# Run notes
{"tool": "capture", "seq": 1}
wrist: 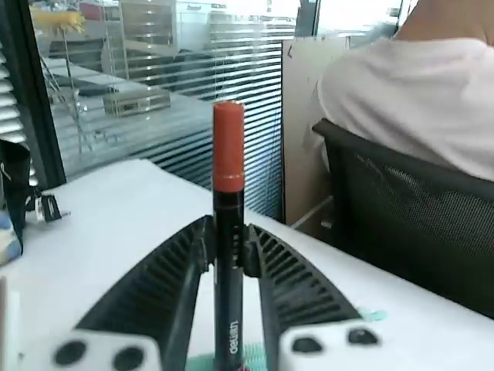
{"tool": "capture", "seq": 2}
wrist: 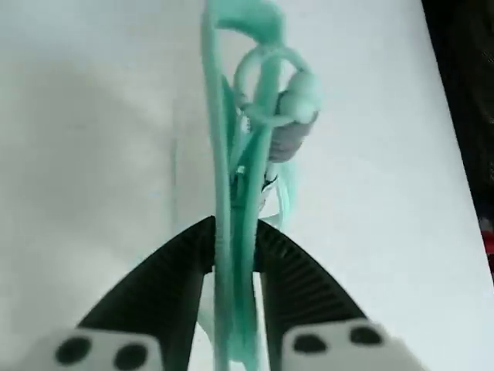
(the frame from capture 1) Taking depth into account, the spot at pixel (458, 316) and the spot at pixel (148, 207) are 52 centimeters apart.
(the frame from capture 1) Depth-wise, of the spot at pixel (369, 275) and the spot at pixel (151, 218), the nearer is the spot at pixel (369, 275).
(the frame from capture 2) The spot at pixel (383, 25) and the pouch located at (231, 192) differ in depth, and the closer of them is the pouch located at (231, 192).
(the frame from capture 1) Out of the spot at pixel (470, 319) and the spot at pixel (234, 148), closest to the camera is the spot at pixel (234, 148).
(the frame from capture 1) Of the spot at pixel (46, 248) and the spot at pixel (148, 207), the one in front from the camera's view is the spot at pixel (46, 248).
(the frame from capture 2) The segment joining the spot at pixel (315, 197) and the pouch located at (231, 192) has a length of 25 centimeters.
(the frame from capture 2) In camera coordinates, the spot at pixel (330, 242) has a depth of 38 centimeters.
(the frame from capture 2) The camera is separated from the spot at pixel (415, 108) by 43 centimeters.
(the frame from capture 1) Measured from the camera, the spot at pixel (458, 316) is 44 centimeters away.
